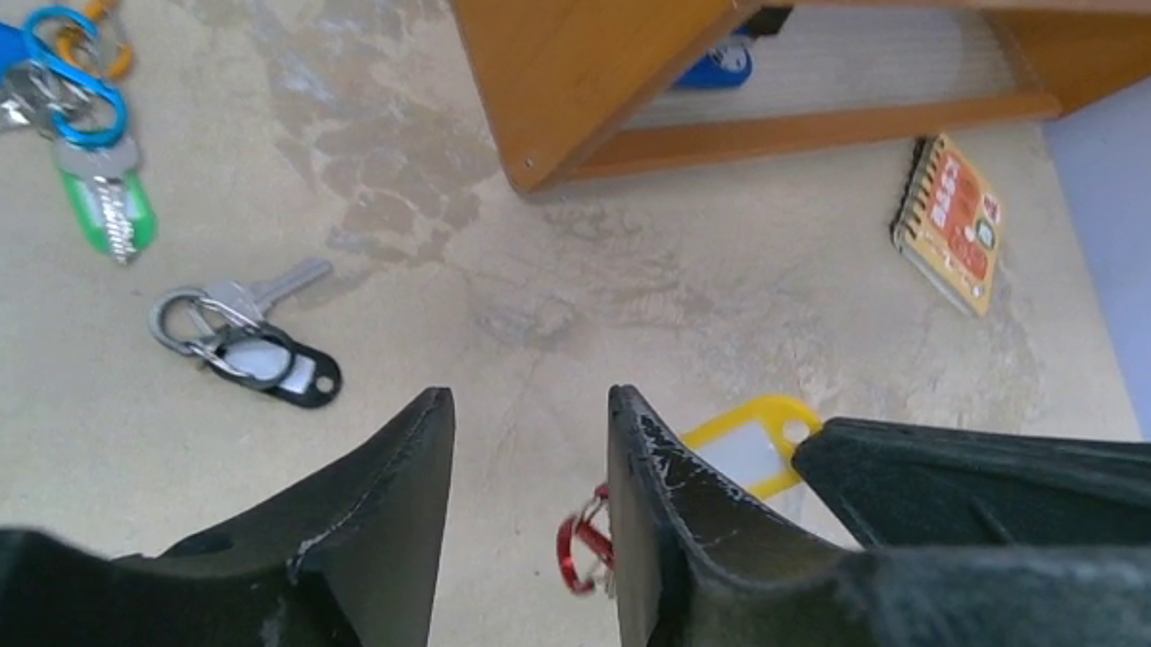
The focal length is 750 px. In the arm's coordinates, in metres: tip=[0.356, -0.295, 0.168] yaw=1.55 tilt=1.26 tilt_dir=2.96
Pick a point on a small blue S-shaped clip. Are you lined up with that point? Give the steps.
Small blue S-shaped clip: at (39, 52)
Spot straight below the gripper: (355, 487)
Error right in the image ≈ -0.127 m
Error up in the image ≈ 0.135 m
Image right, in the arm's axes = (cos(yaw), sin(yaw)) = (cos(1.55), sin(1.55)) = (0.021, 1.000)
Image up, in the arm's axes = (-sin(yaw), cos(yaw)) = (-1.000, 0.021)
Move = error right · image right + error up · image up = -0.127 · (0.021, 1.000) + 0.135 · (-1.000, 0.021) = (-0.138, -0.124) m
Goal = tip + move = (0.356, -0.295) + (-0.138, -0.124) = (0.218, -0.419) m
Distance to move = √((-0.138)² + (-0.124)²) = 0.186 m
Lined up (within 0.02 m)? 0.186 ≥ 0.02, so no
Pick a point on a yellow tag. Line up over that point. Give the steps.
Yellow tag: at (743, 444)
Spot straight below the gripper: (355, 487)
Error right in the image ≈ 0.058 m
Error up in the image ≈ -0.003 m
Image right, in the arm's axes = (cos(yaw), sin(yaw)) = (cos(1.55), sin(1.55)) = (0.021, 1.000)
Image up, in the arm's axes = (-sin(yaw), cos(yaw)) = (-1.000, 0.021)
Move = error right · image right + error up · image up = 0.058 · (0.021, 1.000) + (-0.003) · (-1.000, 0.021) = (0.004, 0.058) m
Goal = tip + move = (0.356, -0.295) + (0.004, 0.058) = (0.360, -0.237) m
Distance to move = √(0.004² + 0.058²) = 0.058 m
Already lined up (within 0.02 m)? 0.058 ≥ 0.02, so no
